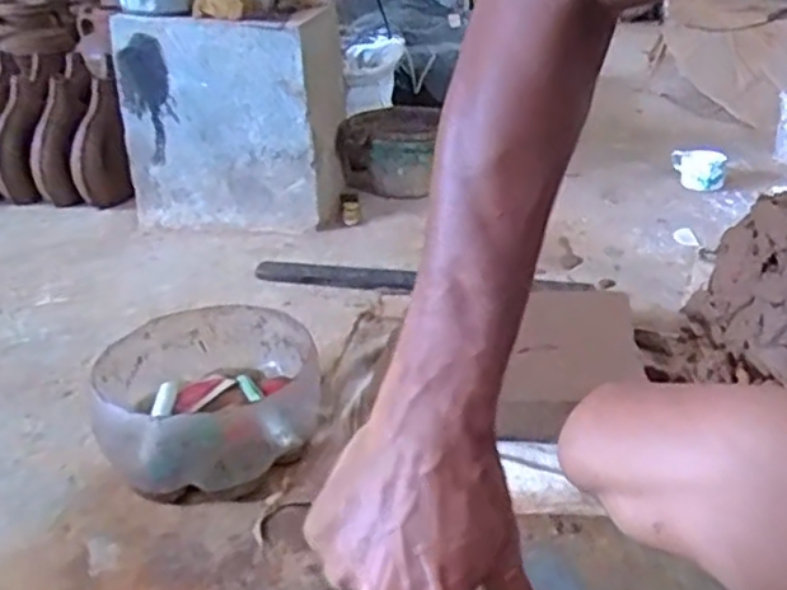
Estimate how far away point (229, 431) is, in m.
0.859
